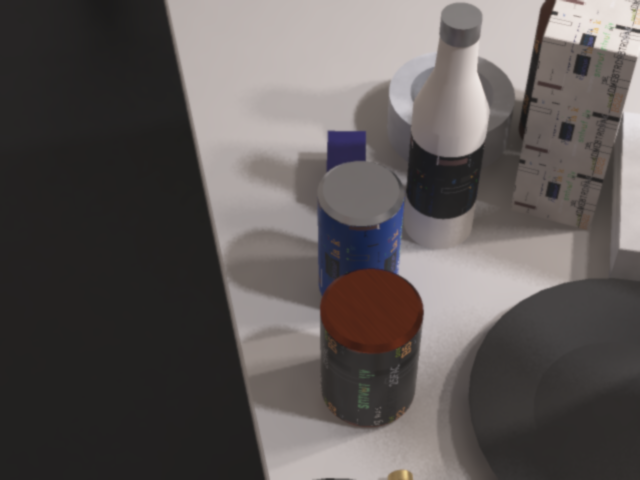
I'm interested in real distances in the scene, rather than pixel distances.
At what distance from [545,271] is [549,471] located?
192mm

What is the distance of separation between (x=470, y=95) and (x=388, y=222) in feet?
0.38

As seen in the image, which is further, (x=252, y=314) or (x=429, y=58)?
(x=429, y=58)

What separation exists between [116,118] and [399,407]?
3.971 ft

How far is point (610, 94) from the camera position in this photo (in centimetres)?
85.9

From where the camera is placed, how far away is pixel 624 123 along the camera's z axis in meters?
1.00

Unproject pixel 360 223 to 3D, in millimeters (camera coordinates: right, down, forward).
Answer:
(30, -12, 831)

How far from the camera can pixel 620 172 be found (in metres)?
0.97

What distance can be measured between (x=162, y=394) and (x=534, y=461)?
0.85 metres

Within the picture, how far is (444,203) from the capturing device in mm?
921

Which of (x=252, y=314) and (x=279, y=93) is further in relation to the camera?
(x=279, y=93)

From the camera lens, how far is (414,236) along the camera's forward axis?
969 mm

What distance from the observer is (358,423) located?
2.791 feet

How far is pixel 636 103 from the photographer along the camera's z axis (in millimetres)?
1079

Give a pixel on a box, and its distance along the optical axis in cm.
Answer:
[576, 108], 88.1 cm

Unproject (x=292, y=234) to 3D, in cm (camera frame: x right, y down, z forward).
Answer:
(-2.4, -0.5, 97.9)

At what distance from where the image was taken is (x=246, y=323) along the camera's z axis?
3.017ft

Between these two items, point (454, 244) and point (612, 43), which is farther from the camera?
point (454, 244)
